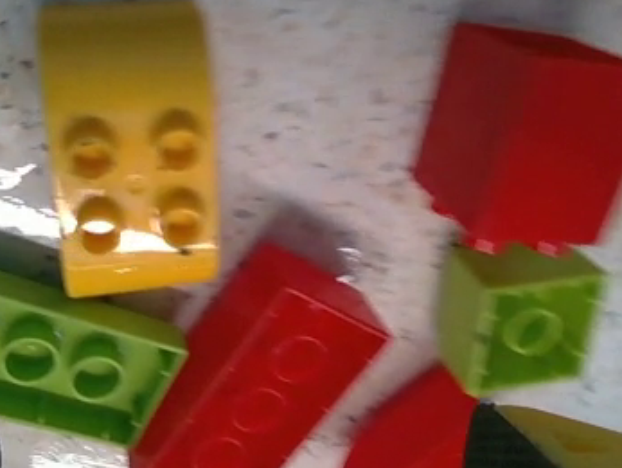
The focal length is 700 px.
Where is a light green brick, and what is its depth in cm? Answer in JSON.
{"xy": [518, 306], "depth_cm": 16.6}
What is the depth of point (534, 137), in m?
0.13
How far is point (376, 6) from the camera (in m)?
0.15
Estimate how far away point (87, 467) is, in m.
0.19
